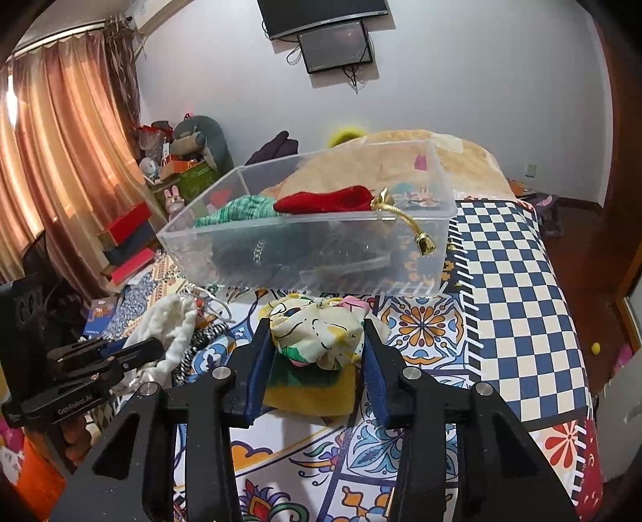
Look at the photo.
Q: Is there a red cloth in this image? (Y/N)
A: Y
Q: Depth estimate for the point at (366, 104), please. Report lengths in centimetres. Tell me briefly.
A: It's roughly 126.0 centimetres from the lens.
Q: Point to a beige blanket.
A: (461, 161)
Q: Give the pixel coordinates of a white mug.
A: I can't tell, because I don't see any white mug.
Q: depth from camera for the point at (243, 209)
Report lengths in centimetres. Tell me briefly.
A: Roughly 21.2 centimetres from the viewpoint.
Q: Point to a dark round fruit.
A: I don't see a dark round fruit.
